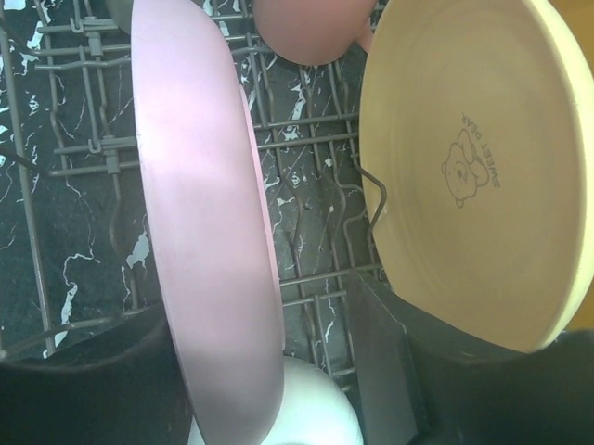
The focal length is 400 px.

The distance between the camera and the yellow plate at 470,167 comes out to twenty-one centimetres.
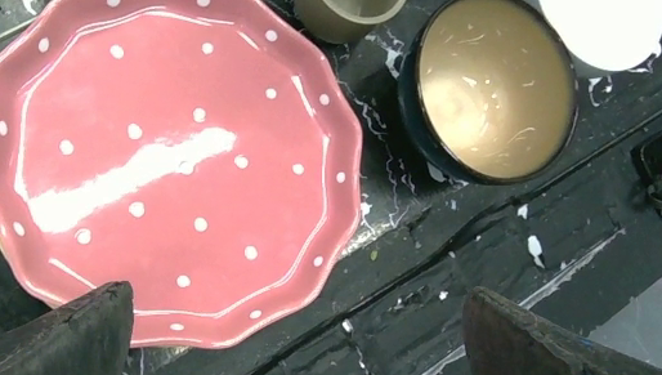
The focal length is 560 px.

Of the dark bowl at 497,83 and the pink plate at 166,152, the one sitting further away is the dark bowl.
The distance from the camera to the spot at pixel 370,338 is thirty-eight centimetres.
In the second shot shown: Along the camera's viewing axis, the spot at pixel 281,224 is thirty-one centimetres out.
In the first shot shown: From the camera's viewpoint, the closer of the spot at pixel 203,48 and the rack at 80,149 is the spot at pixel 203,48.
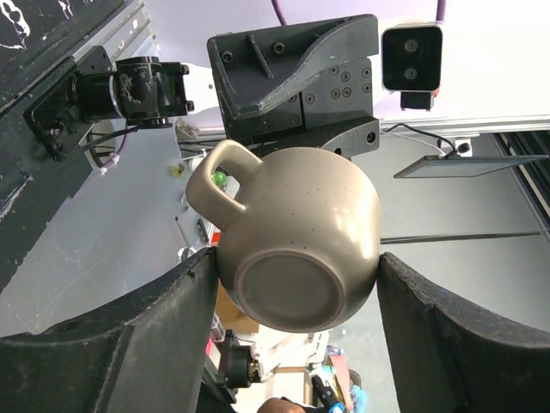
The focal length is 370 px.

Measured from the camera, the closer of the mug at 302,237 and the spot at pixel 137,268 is the mug at 302,237.
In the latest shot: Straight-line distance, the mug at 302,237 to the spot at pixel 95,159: fifty-two centimetres.
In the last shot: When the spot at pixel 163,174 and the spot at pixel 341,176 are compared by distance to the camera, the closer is the spot at pixel 341,176.
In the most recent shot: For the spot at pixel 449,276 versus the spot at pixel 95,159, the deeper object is the spot at pixel 449,276.
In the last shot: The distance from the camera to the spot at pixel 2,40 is forty-one centimetres.
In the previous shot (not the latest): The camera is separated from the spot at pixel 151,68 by thirty centimetres.
